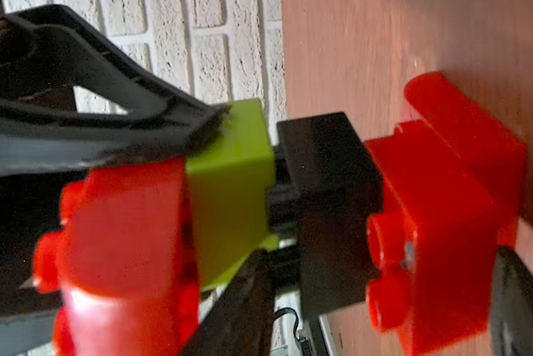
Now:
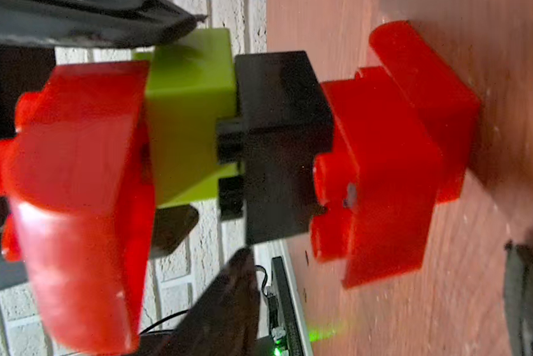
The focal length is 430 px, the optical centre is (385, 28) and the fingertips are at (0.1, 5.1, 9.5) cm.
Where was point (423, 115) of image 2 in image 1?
[472, 167]
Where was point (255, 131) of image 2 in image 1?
[304, 198]
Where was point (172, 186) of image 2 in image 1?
[220, 260]
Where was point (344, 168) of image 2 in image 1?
[398, 228]
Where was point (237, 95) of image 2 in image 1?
[280, 162]
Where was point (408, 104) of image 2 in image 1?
[455, 157]
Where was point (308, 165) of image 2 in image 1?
[361, 228]
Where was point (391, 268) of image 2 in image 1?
[458, 331]
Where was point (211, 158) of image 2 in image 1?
[261, 229]
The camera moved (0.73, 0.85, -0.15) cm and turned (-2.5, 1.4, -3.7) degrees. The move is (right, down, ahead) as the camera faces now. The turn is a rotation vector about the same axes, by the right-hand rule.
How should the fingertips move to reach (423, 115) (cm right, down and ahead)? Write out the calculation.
Match in image 1: (472, 167)
Lens distortion: small
With the camera's turn undone = (472, 167) rotated by (2.5, -1.4, 3.7) degrees = (452, 151)
Parallax in y = 151 - 115 = 36 px
Pixels from centre = 151 - 28 = 123 px
Depth = (focal length * move down - pixels from centre * move ahead) / parallax = (430 * 0.85 - 123 * (-0.15)) / 36 = (365.5 - (-18.45)) / 36 = 383.95 / 36 = 10.7 cm
Right of the camera ~ 0.9 cm
Down from the camera ~ 2.0 cm
Offset = (right, down, depth) - fingertips = (0.9, 2.0, 10.7) - (0.1, 5.1, 9.5) = (0.8, -3.1, 1.2) cm
Between the fingers? no
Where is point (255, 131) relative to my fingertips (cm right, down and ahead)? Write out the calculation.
Match in image 1: (304, 198)
Lens distortion: small, but non-square pixels can throw off triangulation
Depth by eye ~ 9.4 cm
Right of the camera ~ -2.9 cm
Down from the camera ~ 2.1 cm
Offset = (right, down, depth) - fingertips = (-2.9, 2.1, 9.4) - (0.1, 5.1, 9.5) = (-3.0, -3.0, -0.1) cm
Between the fingers? no
